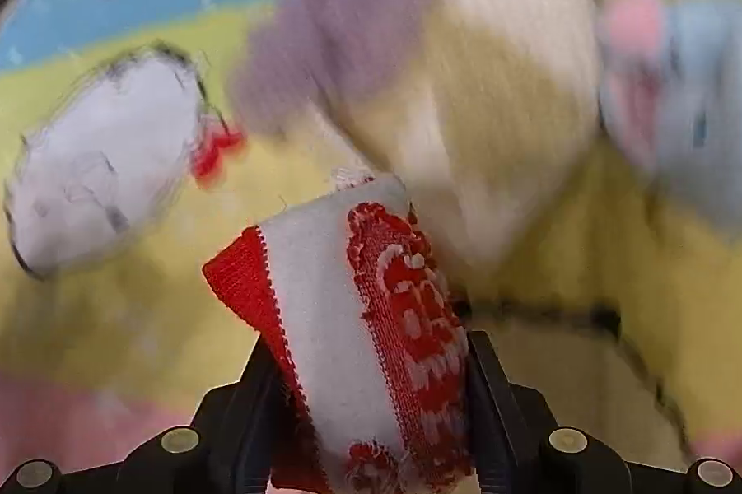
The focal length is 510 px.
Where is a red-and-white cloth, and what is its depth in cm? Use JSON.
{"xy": [364, 327], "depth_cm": 9.6}
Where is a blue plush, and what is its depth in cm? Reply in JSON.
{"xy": [722, 113], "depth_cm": 12.6}
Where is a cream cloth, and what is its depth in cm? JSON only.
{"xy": [487, 80], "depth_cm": 15.9}
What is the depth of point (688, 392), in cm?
14.1
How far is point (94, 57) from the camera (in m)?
0.311
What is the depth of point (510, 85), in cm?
15.8
